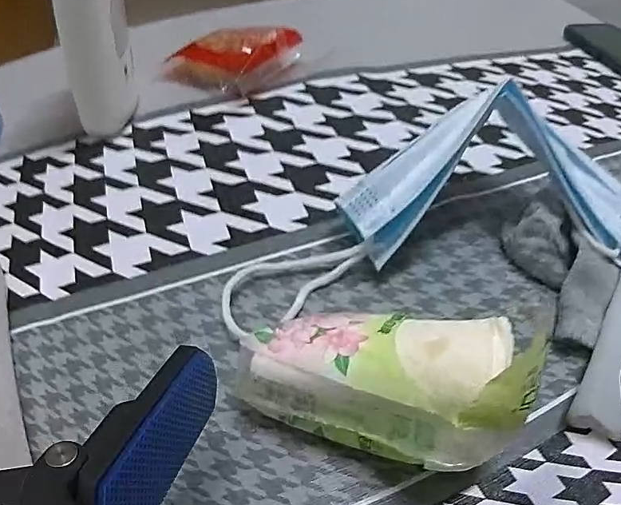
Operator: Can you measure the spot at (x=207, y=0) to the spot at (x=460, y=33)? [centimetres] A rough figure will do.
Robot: 252 centimetres
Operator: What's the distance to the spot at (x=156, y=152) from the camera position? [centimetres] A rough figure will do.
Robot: 26 centimetres
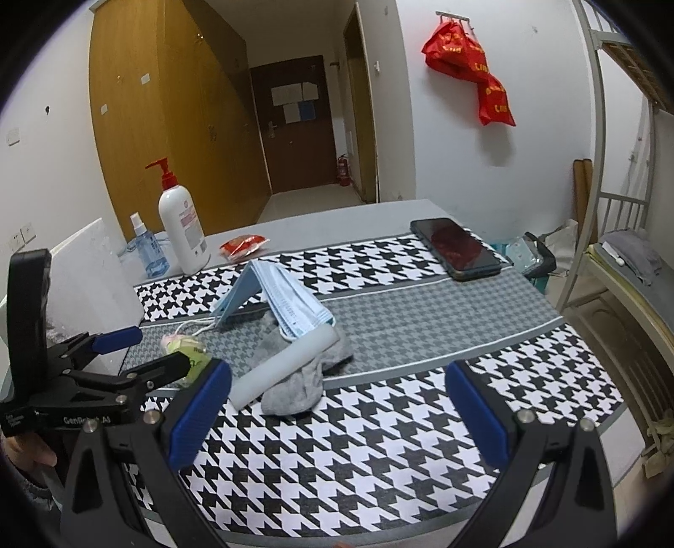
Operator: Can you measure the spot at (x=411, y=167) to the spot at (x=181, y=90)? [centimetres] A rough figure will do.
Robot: 152 centimetres
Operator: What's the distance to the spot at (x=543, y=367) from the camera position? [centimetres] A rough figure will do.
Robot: 17 centimetres
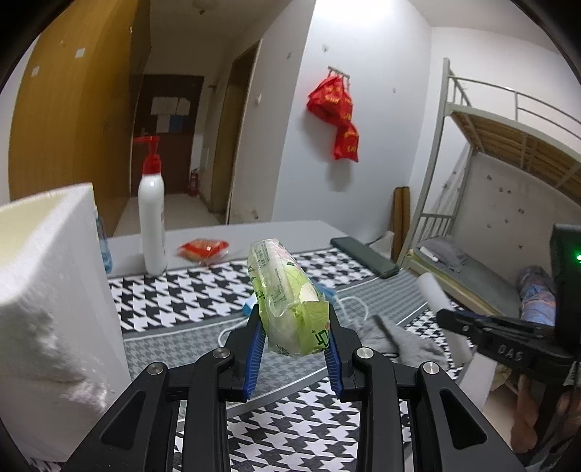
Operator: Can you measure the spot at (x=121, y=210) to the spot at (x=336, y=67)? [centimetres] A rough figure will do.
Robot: 280 centimetres
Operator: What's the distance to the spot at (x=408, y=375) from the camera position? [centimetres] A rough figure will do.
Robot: 7 centimetres
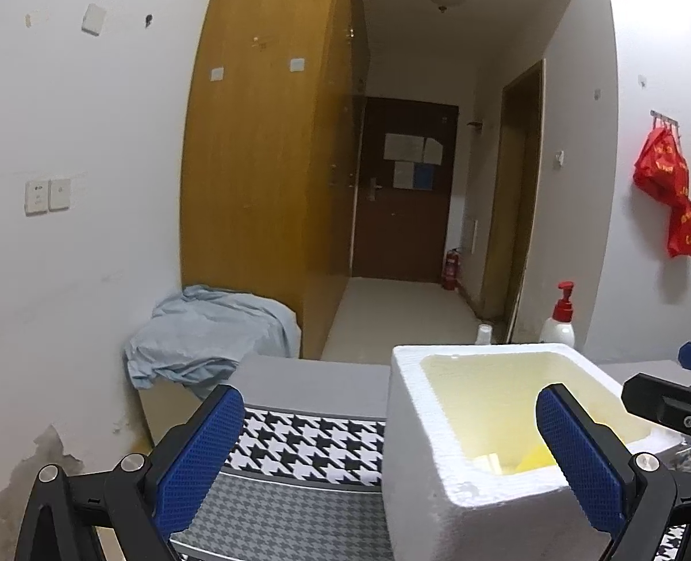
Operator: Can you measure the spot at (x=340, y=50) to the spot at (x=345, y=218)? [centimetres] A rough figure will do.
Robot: 159 centimetres
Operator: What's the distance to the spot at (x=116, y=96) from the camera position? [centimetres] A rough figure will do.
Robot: 87 centimetres
